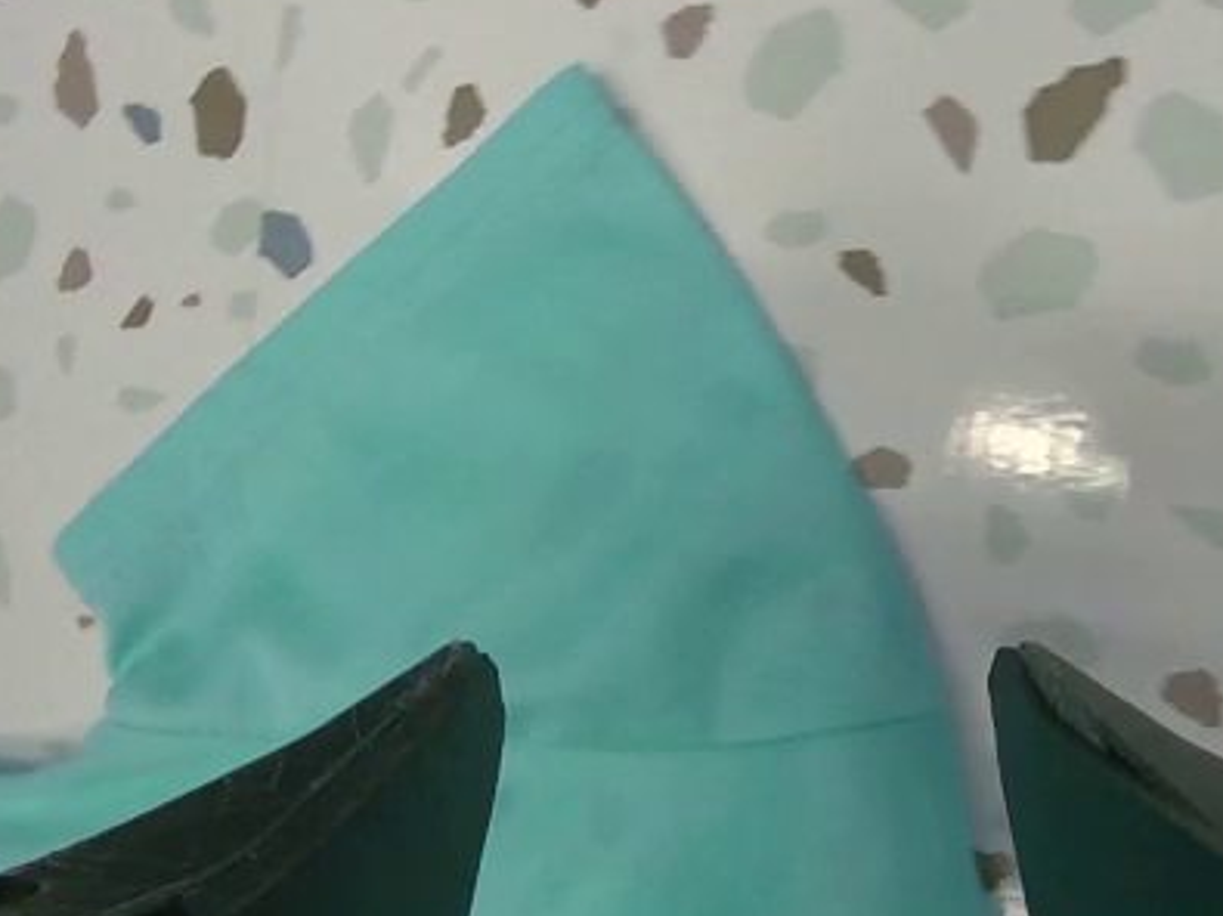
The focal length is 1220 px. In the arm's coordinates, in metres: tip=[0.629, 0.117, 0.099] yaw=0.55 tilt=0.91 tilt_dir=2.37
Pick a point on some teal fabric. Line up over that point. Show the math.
Teal fabric: pixel (537, 440)
Where the gripper would land: (873, 621)
Gap right in the picture ≈ -0.067 m
Gap up in the picture ≈ 0.034 m
Picture right, in the arm's axes = (cos(yaw), sin(yaw)) = (cos(0.55), sin(0.55)) = (0.853, 0.523)
Picture up, in the arm's axes = (-sin(yaw), cos(yaw)) = (-0.523, 0.853)
Move = gap right · picture right + gap up · picture up = -0.067 · (0.853, 0.523) + 0.034 · (-0.523, 0.853) = (-0.075, -0.006) m
New position = tip + move = (0.629, 0.117) + (-0.075, -0.006) = (0.554, 0.111) m
Length of the move = √((-0.075)² + (-0.006)²) = 0.075 m
Lined up before the move (within 0.02 m)? 0.075 ≥ 0.02, so no
